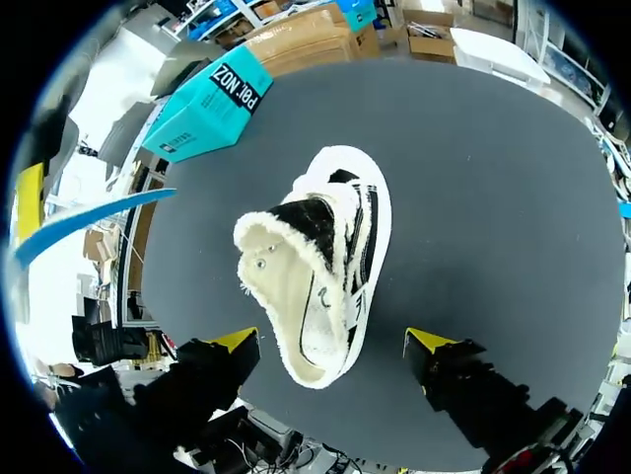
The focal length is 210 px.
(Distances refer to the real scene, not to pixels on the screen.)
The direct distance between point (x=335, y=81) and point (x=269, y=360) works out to 50 centimeters.
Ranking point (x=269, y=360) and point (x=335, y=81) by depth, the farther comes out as point (x=335, y=81).
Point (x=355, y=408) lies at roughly 20 centimeters from the camera.
